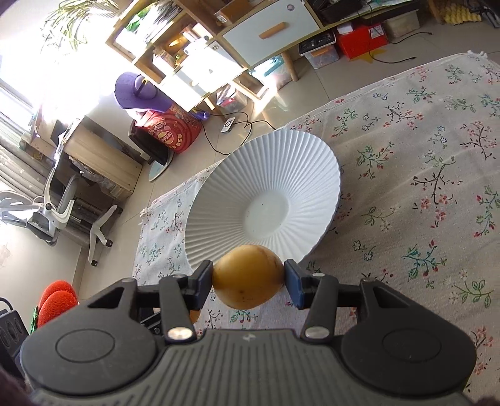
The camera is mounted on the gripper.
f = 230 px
[request] To avoid crossing, the arm entering from the image's right edge should take which object, the red plush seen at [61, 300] or the yellow-brown round fruit seen at [249, 275]? Format: JSON
[reply] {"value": "the yellow-brown round fruit"}
[request] If the red plush swapped spots with whatever lies at the centre of the frame, would the centre item head right or left? Format: JSON
[reply] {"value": "left"}
[request] With only the camera's flash as light, would the yellow-brown round fruit seen at [249, 275] receive more flash light than the red plush? Format: JSON
[reply] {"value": "yes"}
